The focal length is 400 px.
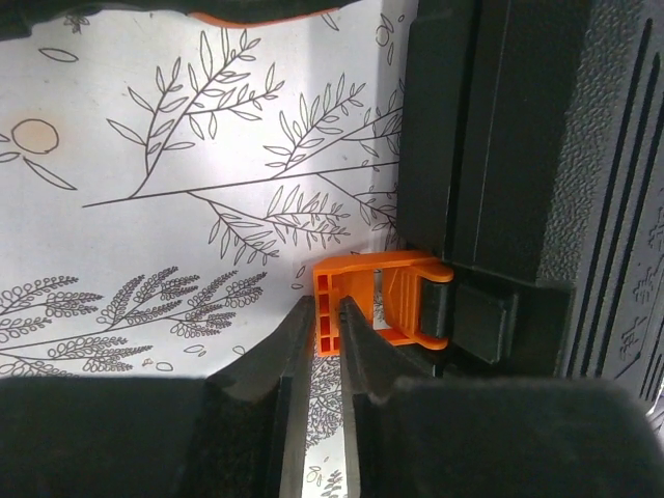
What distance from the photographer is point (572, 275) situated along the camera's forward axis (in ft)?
0.371

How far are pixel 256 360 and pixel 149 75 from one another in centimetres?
7.5

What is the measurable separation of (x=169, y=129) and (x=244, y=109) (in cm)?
2.2

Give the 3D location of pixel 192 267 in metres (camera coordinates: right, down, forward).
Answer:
(-0.043, 0.004, 0.122)

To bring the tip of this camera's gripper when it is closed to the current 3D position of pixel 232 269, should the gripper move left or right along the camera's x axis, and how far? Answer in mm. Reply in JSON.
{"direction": "left", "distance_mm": 29}

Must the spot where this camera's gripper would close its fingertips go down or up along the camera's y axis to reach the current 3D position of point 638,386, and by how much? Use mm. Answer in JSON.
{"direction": "down", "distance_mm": 41}

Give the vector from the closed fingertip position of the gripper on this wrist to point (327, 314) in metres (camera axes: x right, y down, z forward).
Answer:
(0.001, 0.003, -0.002)

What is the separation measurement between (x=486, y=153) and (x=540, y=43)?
0.030m

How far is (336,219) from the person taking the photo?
146 millimetres

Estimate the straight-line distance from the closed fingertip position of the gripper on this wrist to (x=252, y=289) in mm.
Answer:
28

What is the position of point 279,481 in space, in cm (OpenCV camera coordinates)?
(-0.9, 3.8, 6.7)

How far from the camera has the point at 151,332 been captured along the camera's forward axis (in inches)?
4.75

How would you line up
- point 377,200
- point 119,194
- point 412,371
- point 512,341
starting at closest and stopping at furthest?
point 412,371
point 119,194
point 512,341
point 377,200

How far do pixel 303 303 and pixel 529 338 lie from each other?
0.074m

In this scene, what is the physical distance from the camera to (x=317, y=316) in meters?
0.147

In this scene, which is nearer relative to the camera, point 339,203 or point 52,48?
point 52,48

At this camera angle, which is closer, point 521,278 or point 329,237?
point 521,278

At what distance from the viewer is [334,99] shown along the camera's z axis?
131 millimetres

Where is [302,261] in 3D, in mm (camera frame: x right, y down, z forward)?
(-11, 3, 143)

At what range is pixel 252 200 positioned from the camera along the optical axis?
126mm

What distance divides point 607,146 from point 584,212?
1.7 cm

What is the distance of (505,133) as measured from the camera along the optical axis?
11.2 cm

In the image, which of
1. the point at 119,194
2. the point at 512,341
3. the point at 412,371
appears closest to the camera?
the point at 412,371

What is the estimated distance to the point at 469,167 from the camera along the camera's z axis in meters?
0.124

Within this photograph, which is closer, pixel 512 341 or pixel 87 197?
pixel 87 197

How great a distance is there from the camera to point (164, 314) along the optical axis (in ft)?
0.398

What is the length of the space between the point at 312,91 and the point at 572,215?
0.274 ft
